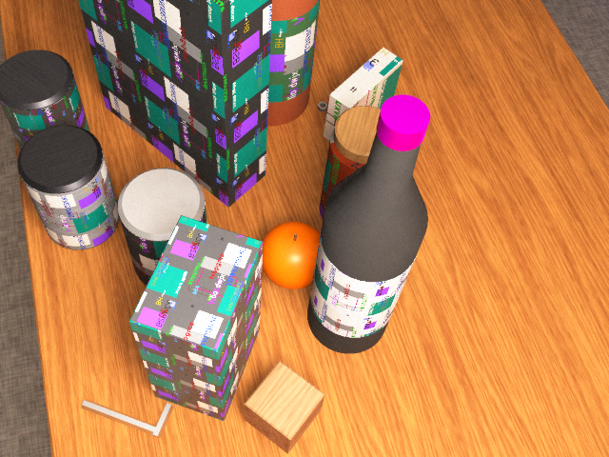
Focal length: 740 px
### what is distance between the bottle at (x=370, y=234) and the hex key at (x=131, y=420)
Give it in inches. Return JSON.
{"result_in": 11.0}

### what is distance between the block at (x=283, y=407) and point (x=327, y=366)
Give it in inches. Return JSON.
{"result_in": 3.3}

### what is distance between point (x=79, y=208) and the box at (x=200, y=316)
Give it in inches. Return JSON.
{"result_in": 8.3}

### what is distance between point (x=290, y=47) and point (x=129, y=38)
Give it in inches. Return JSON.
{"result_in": 6.1}

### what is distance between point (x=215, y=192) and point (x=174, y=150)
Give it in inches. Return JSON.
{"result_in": 2.4}

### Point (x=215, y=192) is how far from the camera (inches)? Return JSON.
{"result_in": 29.8}

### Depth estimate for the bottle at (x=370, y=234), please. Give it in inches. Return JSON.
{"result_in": 20.3}

